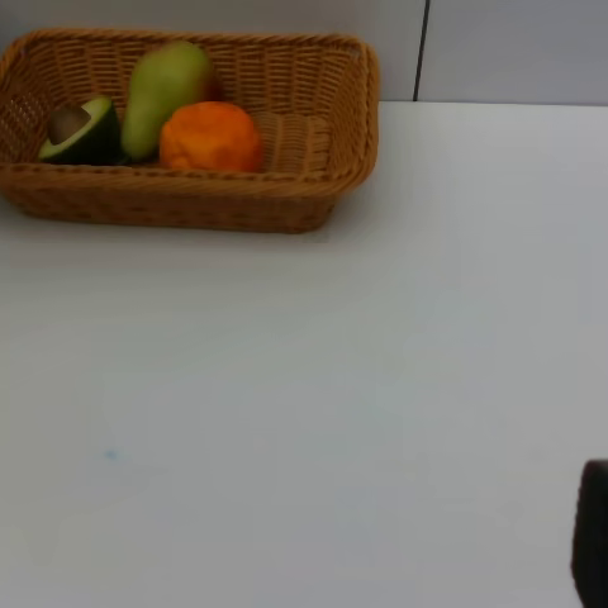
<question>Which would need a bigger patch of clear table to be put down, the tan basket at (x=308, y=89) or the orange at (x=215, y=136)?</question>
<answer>The tan basket.</answer>
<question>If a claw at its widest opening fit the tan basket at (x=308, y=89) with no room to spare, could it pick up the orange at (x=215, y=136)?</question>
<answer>Yes.</answer>
